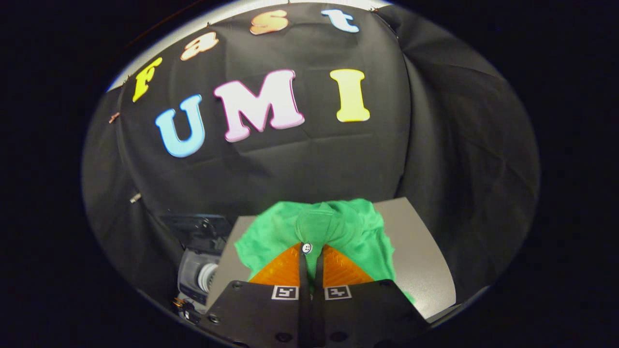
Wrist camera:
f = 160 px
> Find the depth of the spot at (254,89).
About 0.522 m
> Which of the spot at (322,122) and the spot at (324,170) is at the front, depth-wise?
The spot at (322,122)
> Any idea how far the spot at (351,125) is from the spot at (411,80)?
About 0.435 m
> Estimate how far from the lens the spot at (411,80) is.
About 0.502 m
